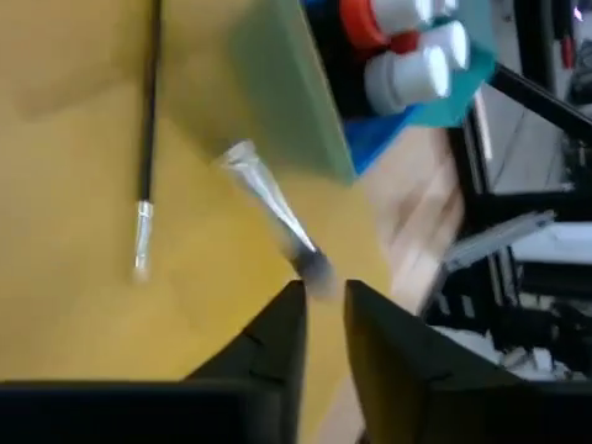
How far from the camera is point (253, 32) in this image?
192 mm

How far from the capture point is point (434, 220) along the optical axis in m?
0.479

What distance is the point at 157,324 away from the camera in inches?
7.56

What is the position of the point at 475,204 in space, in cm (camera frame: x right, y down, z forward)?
(25.1, -2.5, 56.0)

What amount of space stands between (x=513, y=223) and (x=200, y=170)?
45.3 cm

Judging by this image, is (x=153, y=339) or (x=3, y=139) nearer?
(x=3, y=139)

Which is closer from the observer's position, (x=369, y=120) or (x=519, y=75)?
(x=369, y=120)

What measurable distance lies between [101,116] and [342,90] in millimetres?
126

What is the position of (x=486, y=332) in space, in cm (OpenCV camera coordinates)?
(31.8, 18.5, 66.7)

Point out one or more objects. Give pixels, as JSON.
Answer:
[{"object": "thin paintbrush", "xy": [268, 211]}]

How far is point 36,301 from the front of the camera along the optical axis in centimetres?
15.2

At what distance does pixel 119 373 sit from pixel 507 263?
25.48 inches

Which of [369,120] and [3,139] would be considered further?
[369,120]

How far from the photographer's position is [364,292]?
9.5 centimetres

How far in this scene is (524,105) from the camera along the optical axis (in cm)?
46.9

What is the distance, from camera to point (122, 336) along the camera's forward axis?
7.03 inches

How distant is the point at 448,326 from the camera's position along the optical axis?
69.9 cm

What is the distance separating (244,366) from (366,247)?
17.1 cm
